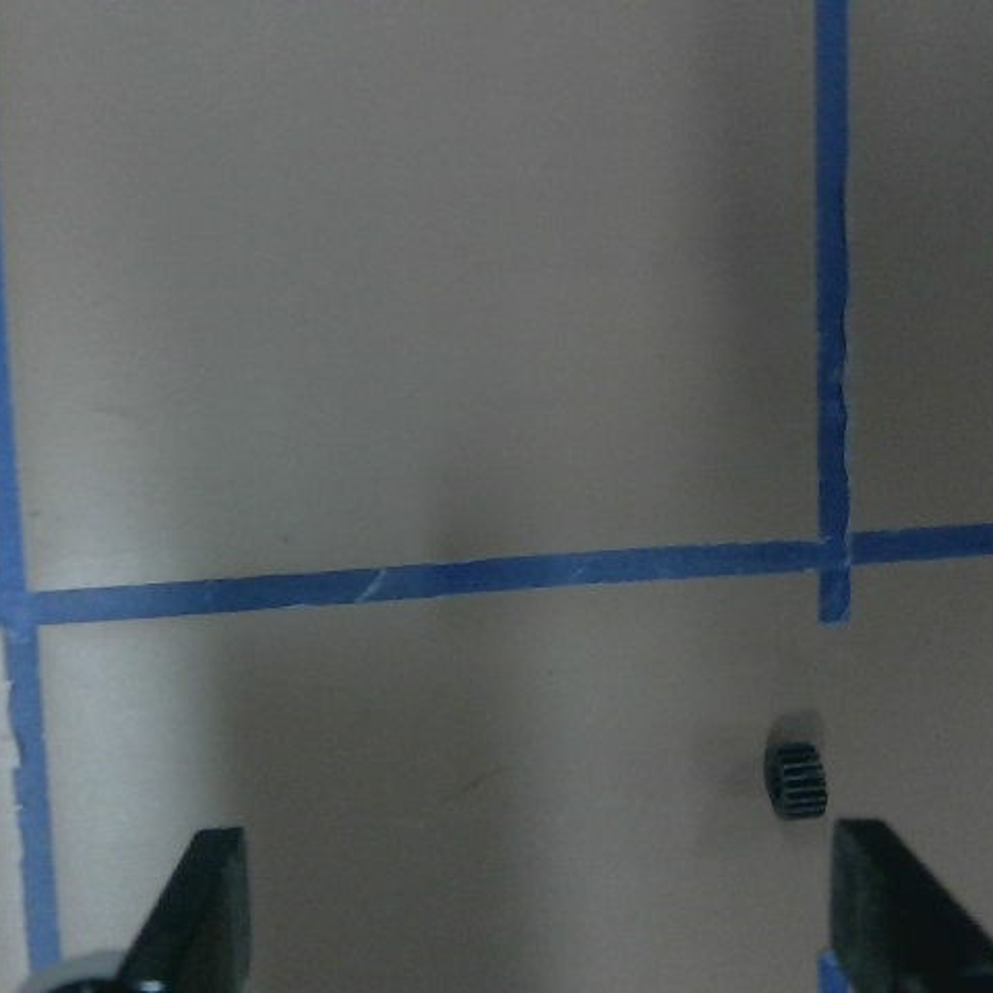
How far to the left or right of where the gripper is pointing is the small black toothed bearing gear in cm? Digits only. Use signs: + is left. -8.9
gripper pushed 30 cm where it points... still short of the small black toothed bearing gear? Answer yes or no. no
